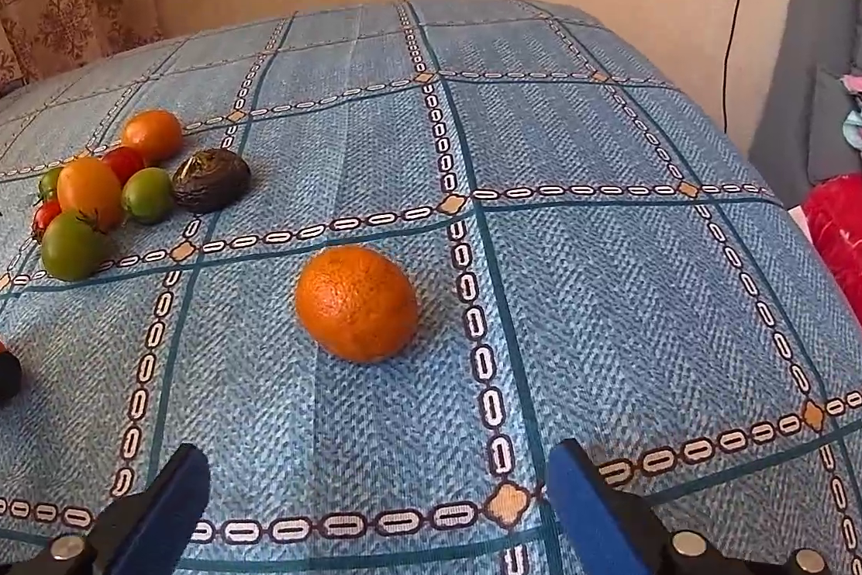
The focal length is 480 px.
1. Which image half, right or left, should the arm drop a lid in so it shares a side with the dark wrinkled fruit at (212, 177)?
Left.
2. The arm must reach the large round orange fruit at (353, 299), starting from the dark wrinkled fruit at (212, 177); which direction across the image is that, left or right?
Right.
